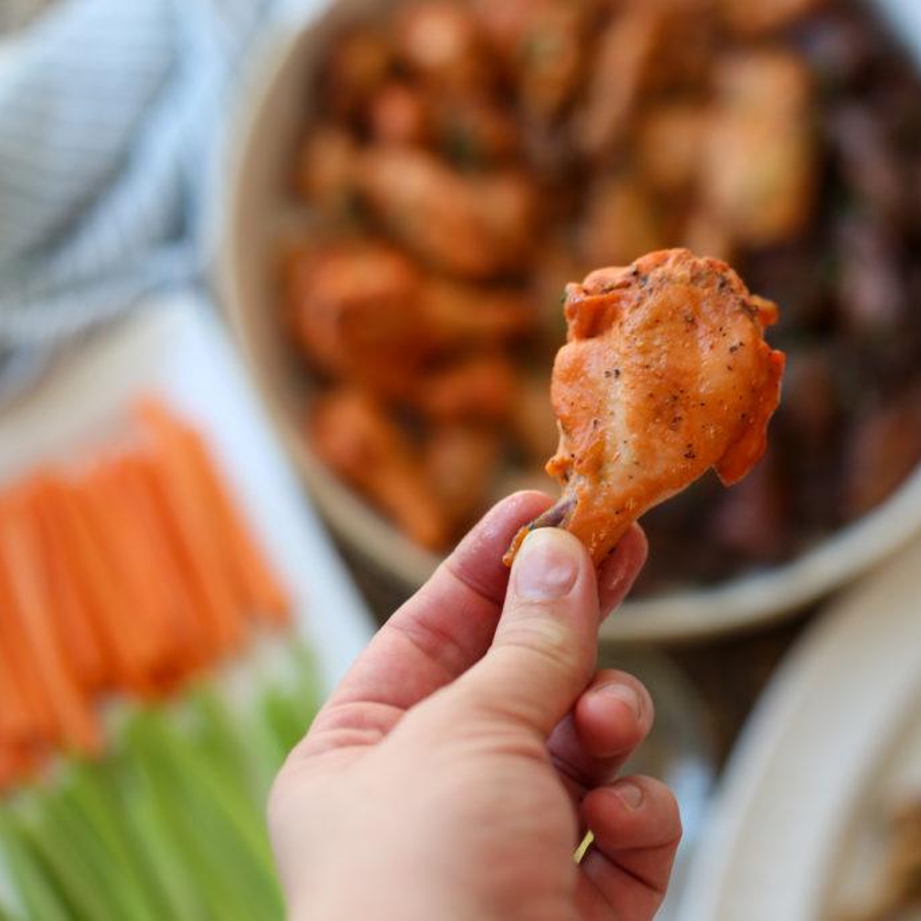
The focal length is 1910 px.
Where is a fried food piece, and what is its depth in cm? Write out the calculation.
Position in the image: (657, 391)
Opposite edges: (580, 537), (720, 264)
Apparent size = √((720 - 580)² + (537 - 264)²) = 307 px
Actual size ≈ 6.9 cm
Distance = focal length · actual size / apparent size = 1910 · 6.9 / 307 = 42.9 cm
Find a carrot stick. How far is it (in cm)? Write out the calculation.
Position in the image: (39, 620)
Opposite edges: (2, 499), (81, 750)
Apparent size = √((81 - 2)² + (750 - 499)²) = 263 px
Actual size ≈ 9.2 cm
Distance = focal length · actual size / apparent size = 1910 · 9.2 / 263 = 66.8 cm
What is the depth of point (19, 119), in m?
0.70
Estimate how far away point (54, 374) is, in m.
0.69
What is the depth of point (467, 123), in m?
0.70
